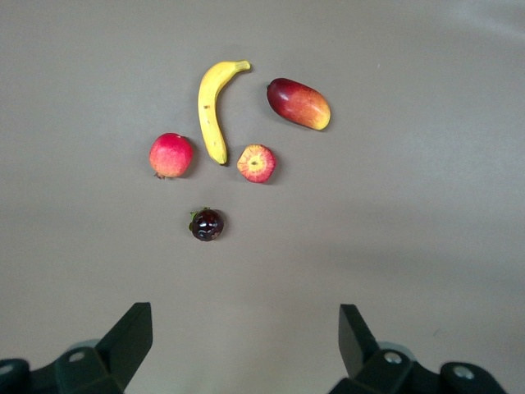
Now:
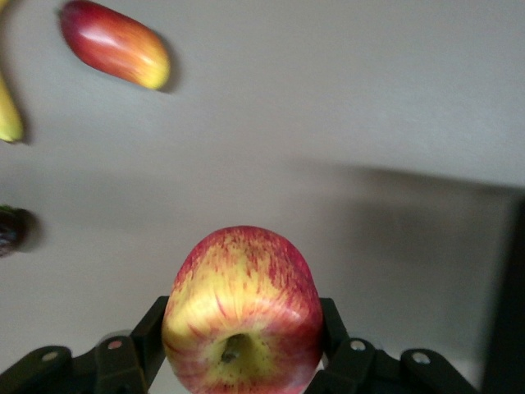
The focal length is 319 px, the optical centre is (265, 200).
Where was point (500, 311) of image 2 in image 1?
out of view
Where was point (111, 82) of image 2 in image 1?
[284, 125]
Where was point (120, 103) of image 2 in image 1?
[289, 138]
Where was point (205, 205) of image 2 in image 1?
[341, 204]
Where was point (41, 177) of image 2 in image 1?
[232, 188]
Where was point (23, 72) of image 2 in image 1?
[229, 121]
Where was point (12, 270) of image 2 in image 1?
[205, 253]
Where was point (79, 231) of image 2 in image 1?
[253, 224]
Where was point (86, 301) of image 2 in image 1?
[253, 276]
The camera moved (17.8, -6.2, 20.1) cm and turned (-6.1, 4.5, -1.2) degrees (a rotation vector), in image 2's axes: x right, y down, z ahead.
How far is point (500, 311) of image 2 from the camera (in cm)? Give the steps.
Match in image 1: out of view, so can't triangulate
Estimated depth: about 42.8 cm
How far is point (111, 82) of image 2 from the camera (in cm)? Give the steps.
Match in image 1: (284, 125)
Lens distortion: small
Corrected for the turn = (284, 125) rotated by (6.1, -4.5, 1.2) degrees = (261, 88)
Parallax in x = 261 - 111 = 150 px
Pixels from centre = 261 - 265 = -4 px
Depth = (focal length * move right - pixels from centre * move ahead) / parallax = (319 * 17.8 - (-4) * 20.1) / 150 = (5678.2 - (-80.4)) / 150 = 5758.6 / 150 = 38.4 cm
